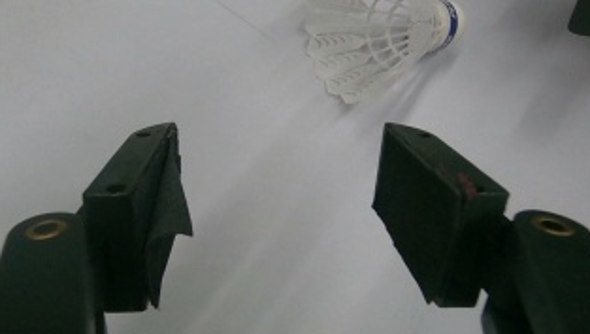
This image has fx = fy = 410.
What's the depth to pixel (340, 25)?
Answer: 8.5 inches
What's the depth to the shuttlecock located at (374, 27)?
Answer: 9.0 inches
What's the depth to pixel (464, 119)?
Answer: 8.7 inches
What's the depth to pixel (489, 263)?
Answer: 3.3 inches
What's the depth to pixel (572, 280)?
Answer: 2.5 inches
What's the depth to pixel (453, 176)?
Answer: 3.4 inches
